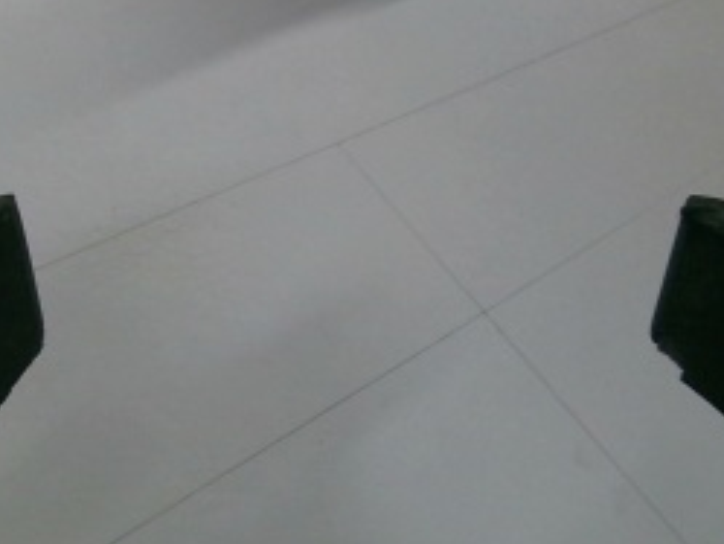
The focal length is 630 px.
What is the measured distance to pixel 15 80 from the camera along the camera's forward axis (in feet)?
0.819

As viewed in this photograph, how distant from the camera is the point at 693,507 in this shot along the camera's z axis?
209mm

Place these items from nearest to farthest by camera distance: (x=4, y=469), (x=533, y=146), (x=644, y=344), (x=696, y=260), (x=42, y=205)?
(x=696, y=260) → (x=4, y=469) → (x=42, y=205) → (x=644, y=344) → (x=533, y=146)

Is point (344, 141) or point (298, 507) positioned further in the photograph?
point (344, 141)

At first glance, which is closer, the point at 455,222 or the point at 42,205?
the point at 42,205

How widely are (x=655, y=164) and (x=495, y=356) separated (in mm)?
135

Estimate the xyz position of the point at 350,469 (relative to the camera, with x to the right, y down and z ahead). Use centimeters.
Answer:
(-0.4, 6.0, 19.2)

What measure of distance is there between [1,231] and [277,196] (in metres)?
0.170

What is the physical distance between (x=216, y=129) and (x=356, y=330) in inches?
4.12

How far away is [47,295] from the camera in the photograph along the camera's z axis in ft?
0.661

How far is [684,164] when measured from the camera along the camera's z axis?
0.299 metres

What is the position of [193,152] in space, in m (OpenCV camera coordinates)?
(-0.068, -0.048, 0.248)

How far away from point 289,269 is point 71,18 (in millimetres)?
163

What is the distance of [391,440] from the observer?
20.0 centimetres

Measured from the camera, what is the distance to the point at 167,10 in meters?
0.291

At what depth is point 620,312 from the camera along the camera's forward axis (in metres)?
0.246

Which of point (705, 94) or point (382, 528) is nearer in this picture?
point (382, 528)

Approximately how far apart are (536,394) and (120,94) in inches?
7.90

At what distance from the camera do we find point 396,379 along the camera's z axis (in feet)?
0.694

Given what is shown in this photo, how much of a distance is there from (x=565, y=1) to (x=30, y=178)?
0.951 feet

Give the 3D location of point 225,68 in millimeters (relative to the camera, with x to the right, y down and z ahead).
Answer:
(-61, -91, 277)

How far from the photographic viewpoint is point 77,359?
0.191 m

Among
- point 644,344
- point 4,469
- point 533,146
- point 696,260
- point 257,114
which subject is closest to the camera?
point 696,260
